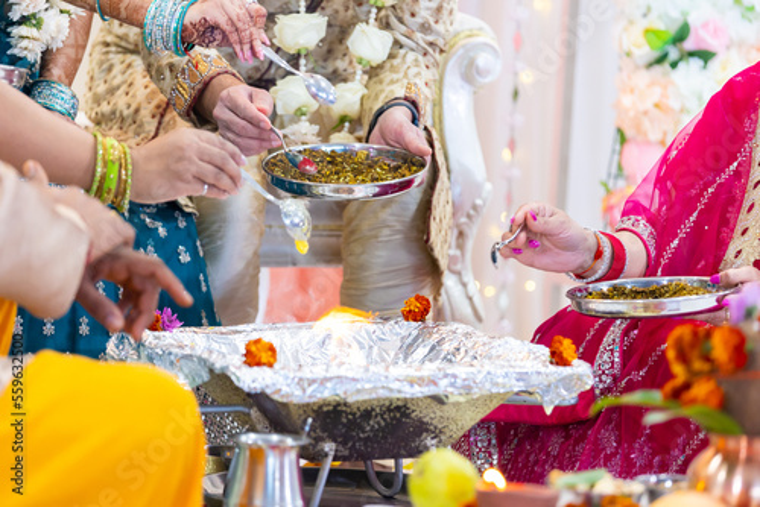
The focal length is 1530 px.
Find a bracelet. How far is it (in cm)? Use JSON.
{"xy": [388, 107], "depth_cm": 211.6}
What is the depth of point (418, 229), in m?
2.214
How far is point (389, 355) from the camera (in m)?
1.640
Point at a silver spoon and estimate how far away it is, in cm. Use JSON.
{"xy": [288, 211], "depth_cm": 192.9}
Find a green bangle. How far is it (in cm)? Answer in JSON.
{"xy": [111, 169], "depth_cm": 150.9}
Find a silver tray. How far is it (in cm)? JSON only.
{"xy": [344, 187], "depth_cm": 188.5}
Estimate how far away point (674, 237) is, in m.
1.776
